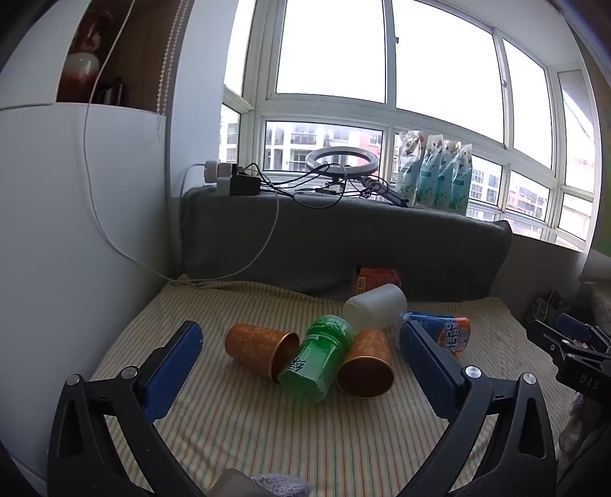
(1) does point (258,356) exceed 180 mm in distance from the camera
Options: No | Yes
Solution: Yes
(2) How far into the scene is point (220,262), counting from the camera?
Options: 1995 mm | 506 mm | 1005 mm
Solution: 506 mm
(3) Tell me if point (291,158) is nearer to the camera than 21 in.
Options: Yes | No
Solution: No
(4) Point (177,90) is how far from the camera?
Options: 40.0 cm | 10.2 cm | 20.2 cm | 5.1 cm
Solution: 40.0 cm
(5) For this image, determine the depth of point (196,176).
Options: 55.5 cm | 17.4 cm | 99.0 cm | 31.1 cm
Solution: 55.5 cm
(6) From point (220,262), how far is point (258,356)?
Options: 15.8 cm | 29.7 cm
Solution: 29.7 cm
